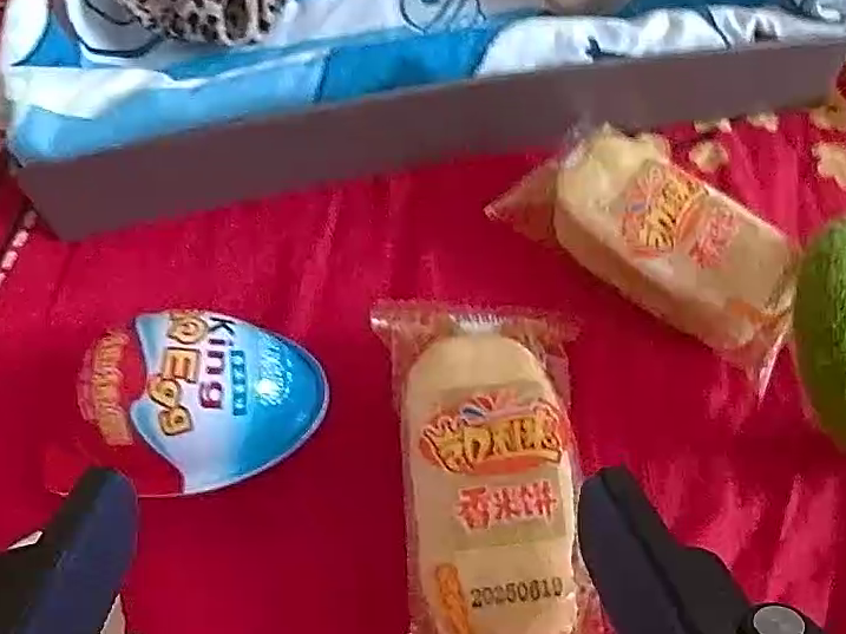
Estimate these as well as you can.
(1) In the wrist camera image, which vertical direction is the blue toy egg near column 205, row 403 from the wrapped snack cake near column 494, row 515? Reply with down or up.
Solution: up
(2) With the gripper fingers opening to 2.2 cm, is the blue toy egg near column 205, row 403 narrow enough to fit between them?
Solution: No
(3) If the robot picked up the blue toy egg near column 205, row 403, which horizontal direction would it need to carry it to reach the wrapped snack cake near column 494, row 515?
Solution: right
